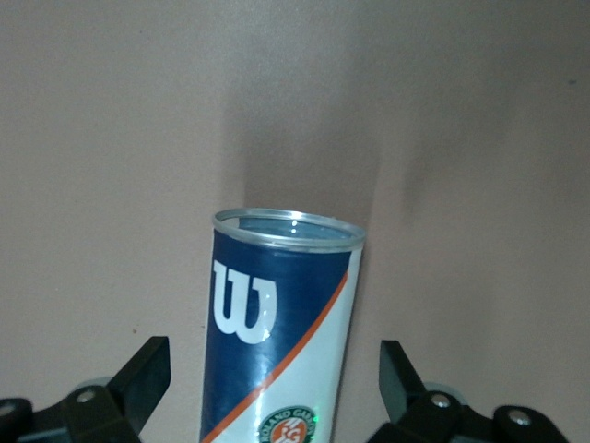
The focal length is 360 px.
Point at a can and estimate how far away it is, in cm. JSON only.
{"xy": [286, 265], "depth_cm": 14.4}
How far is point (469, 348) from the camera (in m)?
0.221
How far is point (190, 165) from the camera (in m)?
0.211
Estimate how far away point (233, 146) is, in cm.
20.8
